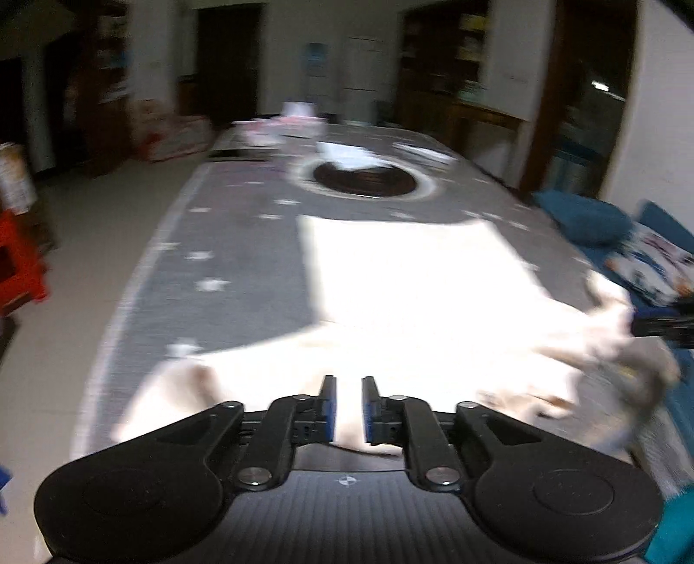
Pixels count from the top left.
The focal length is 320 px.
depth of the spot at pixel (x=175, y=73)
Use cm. I'd estimate 290 centimeters.
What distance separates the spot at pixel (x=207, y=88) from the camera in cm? 360 centimeters or so.
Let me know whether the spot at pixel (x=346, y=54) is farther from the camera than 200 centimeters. Yes
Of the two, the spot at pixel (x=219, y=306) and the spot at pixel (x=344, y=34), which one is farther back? It would be the spot at pixel (x=344, y=34).
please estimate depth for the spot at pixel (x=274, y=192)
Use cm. The spot at pixel (x=274, y=192) sits about 52 centimeters away.
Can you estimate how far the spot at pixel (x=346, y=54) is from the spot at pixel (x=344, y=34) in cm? They're about 56 centimeters apart.
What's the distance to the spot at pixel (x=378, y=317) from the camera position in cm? 30 centimeters, roughly.
